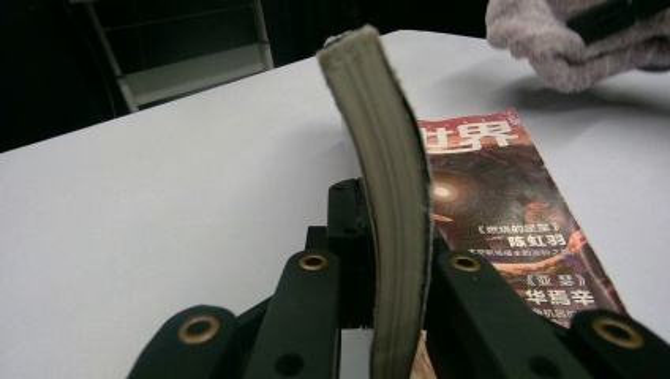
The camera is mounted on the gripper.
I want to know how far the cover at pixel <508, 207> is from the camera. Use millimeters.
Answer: 196 mm or so.
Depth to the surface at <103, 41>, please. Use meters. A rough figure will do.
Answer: Close to 1.42 m.
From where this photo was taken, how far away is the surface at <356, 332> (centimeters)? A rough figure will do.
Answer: Approximately 14 cm.
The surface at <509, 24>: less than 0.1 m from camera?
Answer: no
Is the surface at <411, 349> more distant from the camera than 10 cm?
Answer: no
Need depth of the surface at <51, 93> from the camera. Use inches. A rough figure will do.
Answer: Depth: 47 in.
